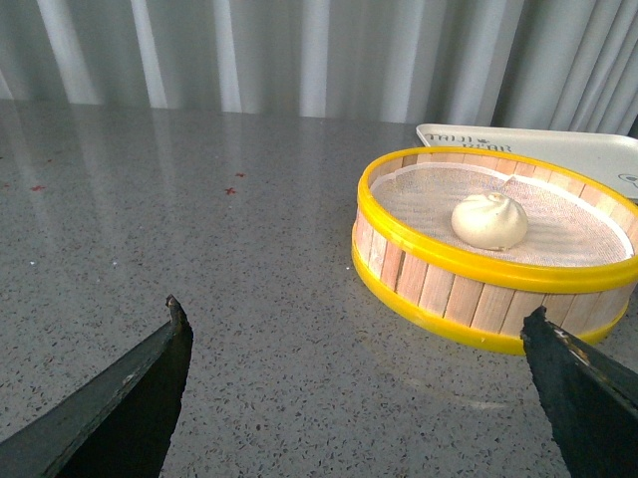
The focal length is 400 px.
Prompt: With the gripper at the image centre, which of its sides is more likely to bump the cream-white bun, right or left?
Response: Right.

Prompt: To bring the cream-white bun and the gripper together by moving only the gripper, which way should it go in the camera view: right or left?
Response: Right.

